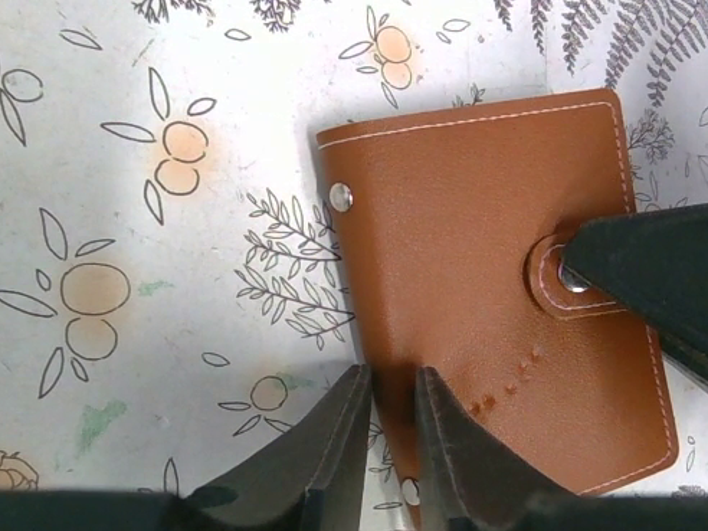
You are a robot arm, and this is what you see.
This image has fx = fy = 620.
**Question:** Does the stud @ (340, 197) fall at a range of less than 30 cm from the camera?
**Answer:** yes

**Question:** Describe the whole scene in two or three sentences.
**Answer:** A brown leather-look case with pale stitching, metal studs and a strap lies on a white surface printed with plants. Dark gripper fingers reach in from the bottom edge, and another dark piece comes in from the right over the strap. There are a few faint green smudges on the surface to the left.

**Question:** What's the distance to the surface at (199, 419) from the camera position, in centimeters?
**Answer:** 13.5 cm

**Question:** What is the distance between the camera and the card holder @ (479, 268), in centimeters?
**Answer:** 15.0 cm

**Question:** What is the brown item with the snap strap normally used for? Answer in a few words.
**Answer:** Holding cards or small papers

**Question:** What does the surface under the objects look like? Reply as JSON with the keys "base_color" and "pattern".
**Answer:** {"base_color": "white", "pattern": "outlined leaves, sprigs and round orange-tinted shapes"}

